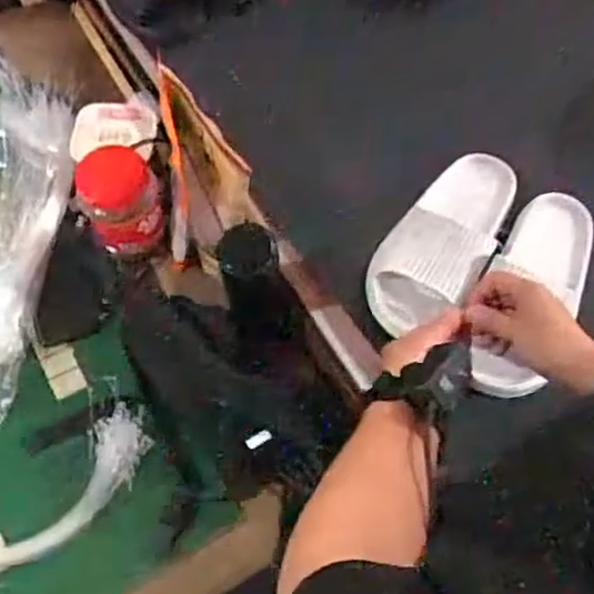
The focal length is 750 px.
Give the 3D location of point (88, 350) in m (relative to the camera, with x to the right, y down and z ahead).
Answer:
(-0.252, 0.064, 0.902)

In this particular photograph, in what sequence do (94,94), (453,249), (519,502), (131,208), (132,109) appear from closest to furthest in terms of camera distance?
1. (519,502)
2. (453,249)
3. (131,208)
4. (132,109)
5. (94,94)

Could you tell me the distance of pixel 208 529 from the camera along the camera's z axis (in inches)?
32.02

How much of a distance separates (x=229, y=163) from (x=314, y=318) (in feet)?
0.636

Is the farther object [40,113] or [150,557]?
[40,113]

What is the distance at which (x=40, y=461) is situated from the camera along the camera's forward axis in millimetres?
843

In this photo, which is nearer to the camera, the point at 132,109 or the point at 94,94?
the point at 132,109

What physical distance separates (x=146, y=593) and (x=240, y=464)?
162 mm

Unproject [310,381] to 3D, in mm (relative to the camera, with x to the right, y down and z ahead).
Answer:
(15, 94, 837)

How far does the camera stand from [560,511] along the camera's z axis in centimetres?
56.5

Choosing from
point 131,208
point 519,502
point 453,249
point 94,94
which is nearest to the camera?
point 519,502

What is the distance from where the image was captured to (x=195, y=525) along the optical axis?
2.669 ft

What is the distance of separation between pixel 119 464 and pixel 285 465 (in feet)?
0.607

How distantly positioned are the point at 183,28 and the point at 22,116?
280 mm

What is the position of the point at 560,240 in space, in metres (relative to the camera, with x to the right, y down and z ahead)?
(0.285, -0.061, 0.815)

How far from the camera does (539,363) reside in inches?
24.89

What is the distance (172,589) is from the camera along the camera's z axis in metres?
0.783

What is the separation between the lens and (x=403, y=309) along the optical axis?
30.62 inches

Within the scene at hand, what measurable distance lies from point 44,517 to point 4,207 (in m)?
0.430

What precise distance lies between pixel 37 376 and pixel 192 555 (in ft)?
0.935

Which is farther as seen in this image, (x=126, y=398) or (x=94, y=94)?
(x=94, y=94)

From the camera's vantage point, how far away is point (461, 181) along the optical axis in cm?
88.3

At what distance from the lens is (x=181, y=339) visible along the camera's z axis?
2.747 feet
